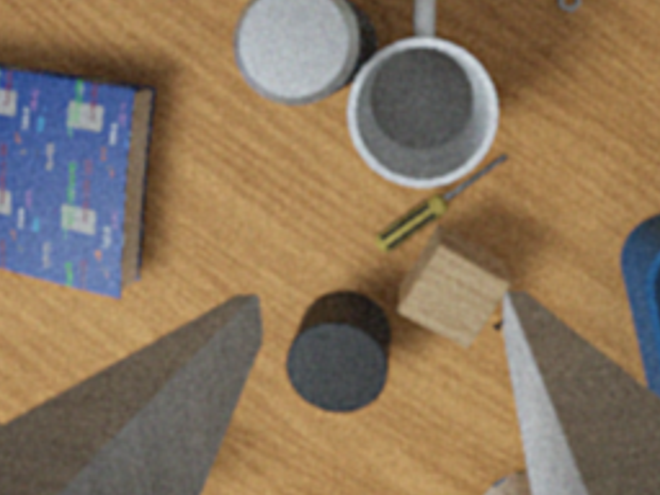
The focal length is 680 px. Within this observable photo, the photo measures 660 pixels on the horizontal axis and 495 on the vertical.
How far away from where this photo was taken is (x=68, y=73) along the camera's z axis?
417mm

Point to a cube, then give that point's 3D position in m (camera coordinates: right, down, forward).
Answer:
(452,287), at (0.068, 0.023, 0.376)

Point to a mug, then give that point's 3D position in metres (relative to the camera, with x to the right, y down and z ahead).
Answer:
(424, 104), at (0.055, -0.084, 0.391)

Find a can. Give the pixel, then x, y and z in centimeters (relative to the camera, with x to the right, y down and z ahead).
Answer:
[302, 42], at (-1.2, -8.2, 26.4)

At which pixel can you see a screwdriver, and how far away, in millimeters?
(426, 212), 400 millimeters

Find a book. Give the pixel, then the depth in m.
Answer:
(24,168), 0.404 m

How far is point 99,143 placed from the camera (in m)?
0.39

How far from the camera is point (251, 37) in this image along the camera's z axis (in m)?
0.27

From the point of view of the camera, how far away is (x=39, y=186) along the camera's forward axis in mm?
406

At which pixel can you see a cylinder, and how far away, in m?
(341, 351), 0.387 m

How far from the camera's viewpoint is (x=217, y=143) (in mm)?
418
